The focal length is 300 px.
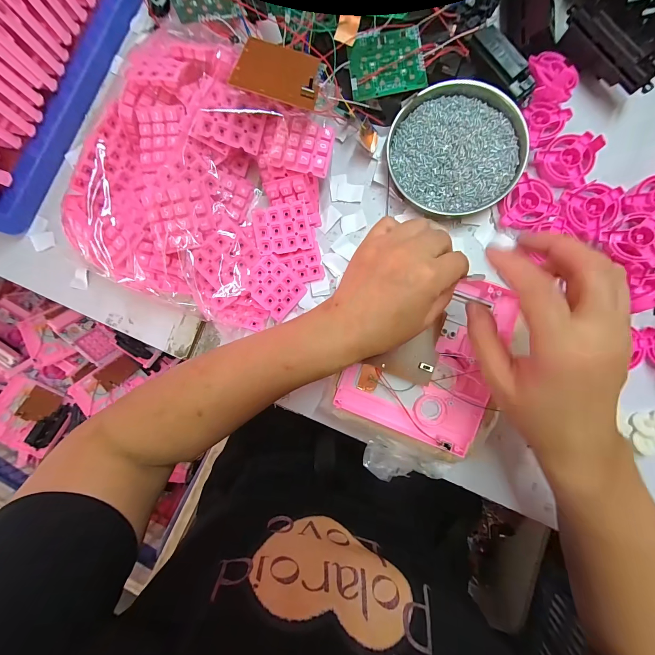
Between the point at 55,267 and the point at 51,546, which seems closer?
the point at 51,546

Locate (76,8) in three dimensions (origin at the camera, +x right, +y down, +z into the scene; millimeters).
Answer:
(-284, -359, 336)

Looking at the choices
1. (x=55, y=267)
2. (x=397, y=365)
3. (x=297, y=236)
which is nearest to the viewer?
(x=397, y=365)

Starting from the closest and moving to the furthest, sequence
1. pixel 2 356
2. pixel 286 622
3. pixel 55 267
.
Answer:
pixel 286 622 < pixel 55 267 < pixel 2 356

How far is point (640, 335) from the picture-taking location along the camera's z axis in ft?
0.97

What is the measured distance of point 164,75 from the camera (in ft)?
0.91

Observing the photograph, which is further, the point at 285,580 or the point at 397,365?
the point at 397,365

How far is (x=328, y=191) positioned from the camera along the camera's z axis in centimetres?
33.9

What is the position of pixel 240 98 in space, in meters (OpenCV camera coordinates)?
(-0.085, -0.222, 0.289)

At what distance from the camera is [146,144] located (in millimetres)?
300

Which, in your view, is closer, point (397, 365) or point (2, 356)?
point (397, 365)

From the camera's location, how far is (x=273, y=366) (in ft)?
0.76

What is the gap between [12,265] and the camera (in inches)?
15.10

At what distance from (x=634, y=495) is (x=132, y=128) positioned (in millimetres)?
511

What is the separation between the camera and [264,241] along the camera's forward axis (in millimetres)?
320

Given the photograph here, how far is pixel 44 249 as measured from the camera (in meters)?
0.37

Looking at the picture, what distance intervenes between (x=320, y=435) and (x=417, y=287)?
0.23 metres

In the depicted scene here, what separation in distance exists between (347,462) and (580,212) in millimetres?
360

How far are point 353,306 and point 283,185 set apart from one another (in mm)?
168

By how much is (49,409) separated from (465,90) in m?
1.00

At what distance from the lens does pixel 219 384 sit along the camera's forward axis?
0.23 meters

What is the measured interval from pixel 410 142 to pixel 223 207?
0.21m

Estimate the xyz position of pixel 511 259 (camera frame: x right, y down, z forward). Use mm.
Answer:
(112, -42, 182)
